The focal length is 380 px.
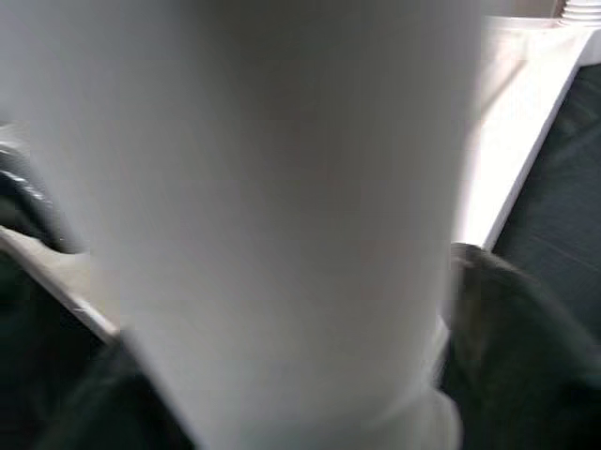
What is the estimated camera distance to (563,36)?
0.304 meters

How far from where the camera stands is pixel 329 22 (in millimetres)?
79

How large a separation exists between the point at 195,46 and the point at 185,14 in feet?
0.037

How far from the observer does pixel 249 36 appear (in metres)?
0.076

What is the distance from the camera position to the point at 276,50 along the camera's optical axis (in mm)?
74

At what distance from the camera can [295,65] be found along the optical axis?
74 millimetres

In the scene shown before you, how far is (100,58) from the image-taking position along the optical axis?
11.3cm

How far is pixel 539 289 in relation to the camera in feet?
0.233

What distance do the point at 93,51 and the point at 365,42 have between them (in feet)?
0.268

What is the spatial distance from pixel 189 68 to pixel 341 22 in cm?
3.9

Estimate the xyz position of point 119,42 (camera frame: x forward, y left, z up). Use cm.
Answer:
(10.0, 4.8, 4.7)

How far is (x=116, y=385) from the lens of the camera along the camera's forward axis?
6.4 centimetres

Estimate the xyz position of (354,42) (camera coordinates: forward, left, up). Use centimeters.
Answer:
(8.0, -1.1, 3.8)

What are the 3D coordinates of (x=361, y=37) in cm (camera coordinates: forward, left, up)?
(8.3, -1.3, 4.0)

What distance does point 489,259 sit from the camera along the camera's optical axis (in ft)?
0.268
